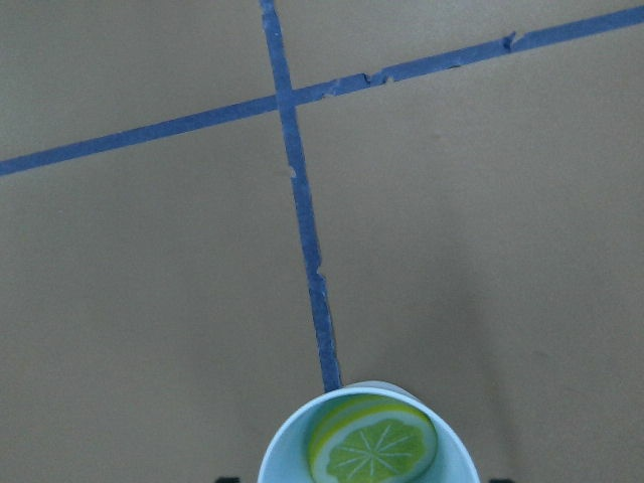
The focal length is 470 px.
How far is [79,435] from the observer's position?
0.266m

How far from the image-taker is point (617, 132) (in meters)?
0.242

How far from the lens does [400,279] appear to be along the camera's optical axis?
0.818 ft

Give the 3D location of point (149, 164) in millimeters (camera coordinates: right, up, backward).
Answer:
(-105, 46, -282)

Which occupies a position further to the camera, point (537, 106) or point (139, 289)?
point (139, 289)

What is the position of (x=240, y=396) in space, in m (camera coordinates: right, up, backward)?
(-0.045, -0.086, -0.254)

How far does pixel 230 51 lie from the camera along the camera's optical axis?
0.283m

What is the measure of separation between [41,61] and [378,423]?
0.305 meters

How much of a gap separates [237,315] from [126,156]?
0.121m

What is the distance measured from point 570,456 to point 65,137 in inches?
13.26

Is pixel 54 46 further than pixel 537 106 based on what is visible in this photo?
Yes

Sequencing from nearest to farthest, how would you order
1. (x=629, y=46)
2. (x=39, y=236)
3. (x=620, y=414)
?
(x=620, y=414)
(x=629, y=46)
(x=39, y=236)

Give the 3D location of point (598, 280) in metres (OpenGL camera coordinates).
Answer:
(0.138, -0.020, -0.234)

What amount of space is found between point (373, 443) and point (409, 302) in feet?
0.237

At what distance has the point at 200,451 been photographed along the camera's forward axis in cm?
25.4

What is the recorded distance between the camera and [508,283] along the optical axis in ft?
0.789

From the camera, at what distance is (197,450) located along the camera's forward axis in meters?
0.254

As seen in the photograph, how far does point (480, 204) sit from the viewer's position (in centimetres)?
24.8

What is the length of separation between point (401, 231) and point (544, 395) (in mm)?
108

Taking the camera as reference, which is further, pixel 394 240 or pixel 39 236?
pixel 39 236

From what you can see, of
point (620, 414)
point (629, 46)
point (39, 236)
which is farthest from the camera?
point (39, 236)

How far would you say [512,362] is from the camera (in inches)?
9.25

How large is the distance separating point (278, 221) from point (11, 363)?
0.183 m
